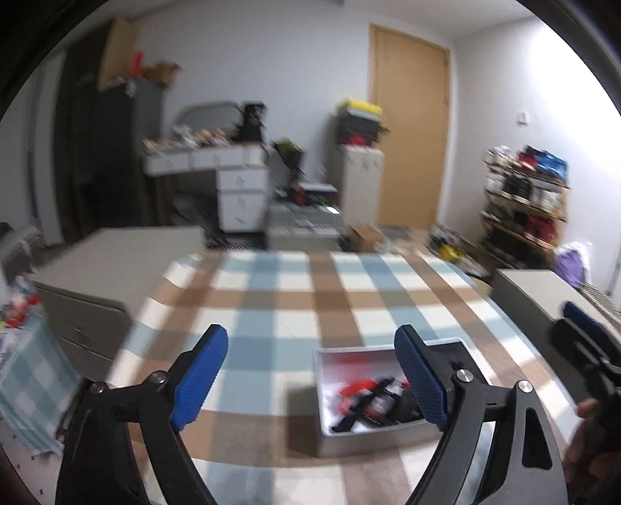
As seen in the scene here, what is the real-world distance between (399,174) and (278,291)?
2106 mm

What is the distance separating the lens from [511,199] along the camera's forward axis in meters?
1.056

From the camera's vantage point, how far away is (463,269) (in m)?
1.337

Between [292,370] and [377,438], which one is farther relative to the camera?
[292,370]

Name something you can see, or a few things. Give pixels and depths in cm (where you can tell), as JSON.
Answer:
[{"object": "jewelry", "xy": [369, 398], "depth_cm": 21.3}, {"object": "shoe rack", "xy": [524, 194]}, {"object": "checked cloth", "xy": [31, 385]}, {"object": "grey cabinet", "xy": [109, 272], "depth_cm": 34.7}]

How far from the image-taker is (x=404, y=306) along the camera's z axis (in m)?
0.403

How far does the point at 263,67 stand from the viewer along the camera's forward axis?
1498 millimetres

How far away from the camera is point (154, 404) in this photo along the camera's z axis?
5.3cm

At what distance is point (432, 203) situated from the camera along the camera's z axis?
2246 mm

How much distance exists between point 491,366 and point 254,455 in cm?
34.1

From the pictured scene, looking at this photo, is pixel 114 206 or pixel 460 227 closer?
pixel 114 206

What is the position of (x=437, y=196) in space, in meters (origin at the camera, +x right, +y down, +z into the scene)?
(1.348, -0.734, 2.212)

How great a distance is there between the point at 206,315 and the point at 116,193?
6.079 ft

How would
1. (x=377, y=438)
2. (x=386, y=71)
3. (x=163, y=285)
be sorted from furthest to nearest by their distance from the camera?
(x=386, y=71), (x=163, y=285), (x=377, y=438)

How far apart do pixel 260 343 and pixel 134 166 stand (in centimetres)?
181.2

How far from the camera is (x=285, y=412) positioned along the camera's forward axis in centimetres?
21.9

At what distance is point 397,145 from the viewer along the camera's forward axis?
6.394 feet

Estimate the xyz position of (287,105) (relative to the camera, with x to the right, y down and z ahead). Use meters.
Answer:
(-0.204, -1.355, 1.694)
